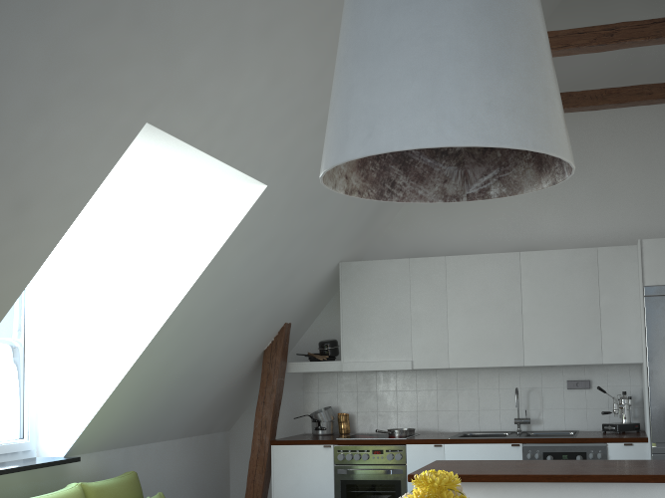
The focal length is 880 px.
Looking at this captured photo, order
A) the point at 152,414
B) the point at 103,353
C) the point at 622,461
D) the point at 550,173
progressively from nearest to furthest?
the point at 550,173 < the point at 622,461 < the point at 103,353 < the point at 152,414

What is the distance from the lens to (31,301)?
5.79m

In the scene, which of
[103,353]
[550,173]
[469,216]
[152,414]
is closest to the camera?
[550,173]

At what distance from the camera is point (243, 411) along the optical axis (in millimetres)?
7952

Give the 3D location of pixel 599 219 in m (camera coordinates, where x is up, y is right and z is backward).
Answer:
(0.25, 2.21, -7.21)

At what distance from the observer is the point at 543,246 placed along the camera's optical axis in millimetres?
7324

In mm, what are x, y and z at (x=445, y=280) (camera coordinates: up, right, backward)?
(-253, 909, -7082)

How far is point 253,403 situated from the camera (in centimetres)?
795

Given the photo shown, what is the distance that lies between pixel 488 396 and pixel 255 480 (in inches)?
80.4

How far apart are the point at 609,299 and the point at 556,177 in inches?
175

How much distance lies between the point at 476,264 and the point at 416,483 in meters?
4.76

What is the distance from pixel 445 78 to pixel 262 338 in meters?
5.16

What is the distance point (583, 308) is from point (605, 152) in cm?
142

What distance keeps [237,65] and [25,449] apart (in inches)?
113

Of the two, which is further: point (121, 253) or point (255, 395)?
point (255, 395)

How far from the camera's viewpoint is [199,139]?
14.9ft

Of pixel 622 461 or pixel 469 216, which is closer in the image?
pixel 622 461

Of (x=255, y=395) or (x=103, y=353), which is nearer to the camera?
(x=103, y=353)

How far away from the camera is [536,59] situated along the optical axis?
7.39ft

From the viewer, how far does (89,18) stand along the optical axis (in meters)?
3.43

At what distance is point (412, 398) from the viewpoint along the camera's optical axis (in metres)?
7.50

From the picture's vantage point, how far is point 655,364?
6198 millimetres

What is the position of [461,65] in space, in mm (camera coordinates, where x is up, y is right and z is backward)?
(445, 313, -2153)
